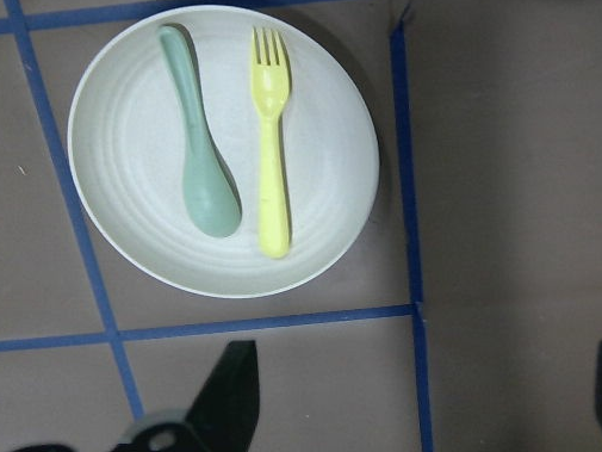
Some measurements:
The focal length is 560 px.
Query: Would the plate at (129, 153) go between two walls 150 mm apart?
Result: no
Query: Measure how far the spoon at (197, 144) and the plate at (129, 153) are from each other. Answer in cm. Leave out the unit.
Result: 5.1
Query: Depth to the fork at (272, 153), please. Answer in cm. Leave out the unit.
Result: 37.9
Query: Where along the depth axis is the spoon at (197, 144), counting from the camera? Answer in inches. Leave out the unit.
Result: 14.9
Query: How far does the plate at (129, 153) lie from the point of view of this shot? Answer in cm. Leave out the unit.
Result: 38.7
